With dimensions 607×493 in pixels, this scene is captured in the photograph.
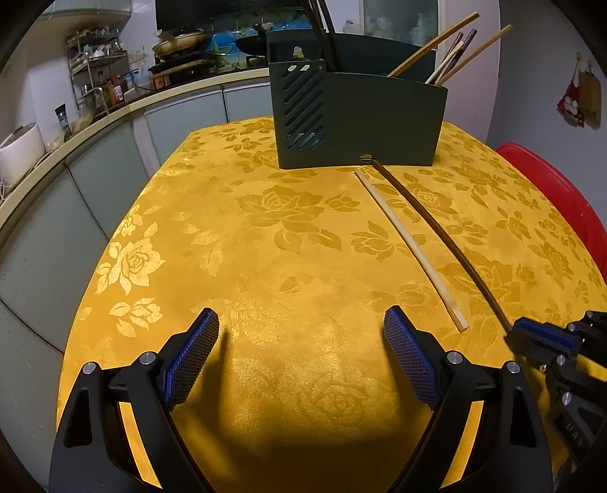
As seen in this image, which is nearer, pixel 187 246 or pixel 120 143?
pixel 187 246

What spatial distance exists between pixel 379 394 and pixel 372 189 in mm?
185

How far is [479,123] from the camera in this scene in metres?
0.633

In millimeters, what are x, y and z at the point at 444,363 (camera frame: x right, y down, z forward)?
(51, 41, 65)

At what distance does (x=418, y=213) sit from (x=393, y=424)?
0.178m

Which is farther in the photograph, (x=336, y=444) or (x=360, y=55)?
(x=360, y=55)

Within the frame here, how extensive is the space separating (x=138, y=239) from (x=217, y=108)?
2.686ft

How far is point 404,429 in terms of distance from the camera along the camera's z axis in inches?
3.27

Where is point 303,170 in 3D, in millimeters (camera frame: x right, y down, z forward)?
(2, -91, 260)

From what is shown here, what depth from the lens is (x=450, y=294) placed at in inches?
5.40

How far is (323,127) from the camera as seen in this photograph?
0.753 feet

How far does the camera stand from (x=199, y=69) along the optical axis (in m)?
0.782

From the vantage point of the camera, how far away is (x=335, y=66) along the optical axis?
0.666ft

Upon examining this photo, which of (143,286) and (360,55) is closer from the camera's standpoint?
(143,286)

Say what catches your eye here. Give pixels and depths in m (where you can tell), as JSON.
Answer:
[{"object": "kitchen counter", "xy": [95, 125]}, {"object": "red stool", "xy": [565, 197]}, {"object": "dark green utensil holder", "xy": [360, 117], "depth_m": 0.221}, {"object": "yellow floral tablecloth", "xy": [265, 235], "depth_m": 0.187}]

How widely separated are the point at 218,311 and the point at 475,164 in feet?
1.351

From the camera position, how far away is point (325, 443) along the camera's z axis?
8.4 centimetres

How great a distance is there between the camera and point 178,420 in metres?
0.088
